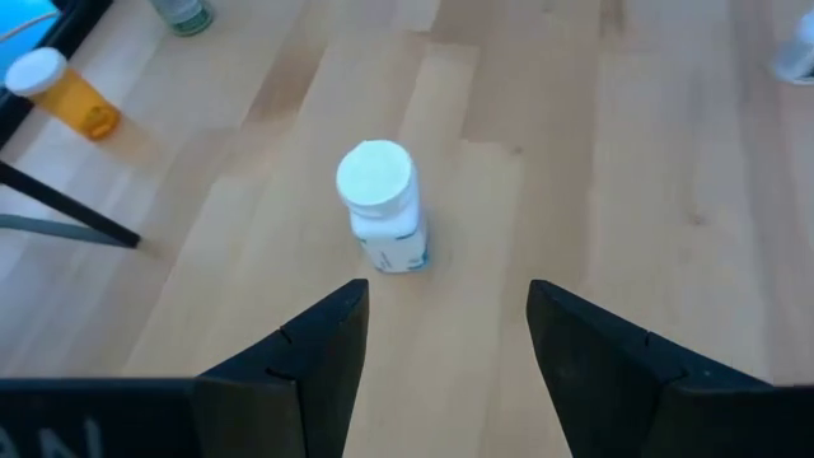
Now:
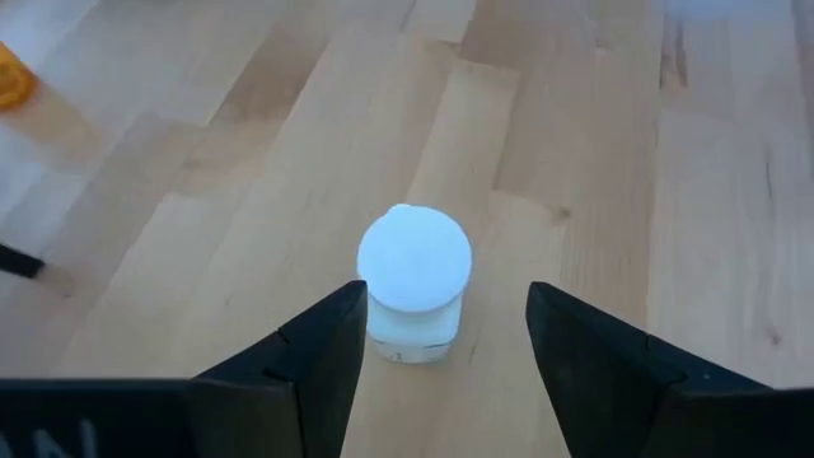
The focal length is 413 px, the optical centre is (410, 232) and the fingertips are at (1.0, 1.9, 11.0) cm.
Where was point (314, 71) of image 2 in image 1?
[317, 72]
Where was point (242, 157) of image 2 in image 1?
[267, 147]
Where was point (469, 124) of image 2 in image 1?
[440, 93]
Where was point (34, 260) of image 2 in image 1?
[134, 235]
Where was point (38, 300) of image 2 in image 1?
[139, 264]
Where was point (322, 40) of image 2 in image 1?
[321, 46]
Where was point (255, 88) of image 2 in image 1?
[273, 93]
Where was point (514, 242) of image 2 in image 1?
[477, 180]
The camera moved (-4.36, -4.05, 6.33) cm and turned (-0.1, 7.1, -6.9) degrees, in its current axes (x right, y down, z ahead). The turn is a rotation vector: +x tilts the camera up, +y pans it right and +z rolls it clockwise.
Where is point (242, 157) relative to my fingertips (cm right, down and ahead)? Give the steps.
In image 1: (267, 147)
Lens distortion: small
Without the rotation = (267, 147) rotated by (0.1, -7.1, 6.9) degrees = (219, 121)
Shift in y = 121 − 157 = -36 px
Pixels from centre = 121 − 232 = -111 px
Depth = (focal length × move down − pixels from centre × move ahead) / shift = (413 × (-4.05) − (-111) × 6.33) / (-36) = (-1672.65 − (-702.63)) / (-36) = -970.02 / (-36) = 26.9 cm
Right of the camera = (x − centre x) × depth / focal length = (242 − 410) × 26.9 / 413 = -10.9 cm
Down from the camera = (y − centre y) × depth / focal length = (157 − 232) × 26.9 / 413 = -4.9 cm
Offset = (right, down, depth) − fingertips = (-10.9, -4.9, 26.9) − (1.0, 1.9, 11.0) = (-11.9, -6.8, 15.9) cm
Would closing now pinch that exact spot? no
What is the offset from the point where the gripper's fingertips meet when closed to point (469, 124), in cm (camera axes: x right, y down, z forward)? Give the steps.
In image 1: (440, 93)
Lens distortion: small
Without the rotation = (440, 93) rotated by (0.1, -7.1, 6.9) degrees = (405, 94)
Shift in x = 405 − 469 = -64 px
Pixels from centre = 405 − 410 = -5 px
Depth = (focal length × move right − pixels from centre × move ahead) / shift = (413 × (-4.36) − (-5) × 6.33) / (-64) = (-1800.68 − (-31.65)) / (-64) = -1769.03 / (-64) = 27.6 cm
Right of the camera = (x − centre x) × depth / focal length = (469 − 410) × 27.6 / 413 = 3.9 cm
Down from the camera = (y − centre y) × depth / focal length = (124 − 232) × 27.6 / 413 = -7.2 cm
Offset = (right, down, depth) − fingertips = (3.9, -7.2, 27.6) − (1.0, 1.9, 11.0) = (2.9, -9.1, 16.6) cm
Would closing now pinch that exact spot? no
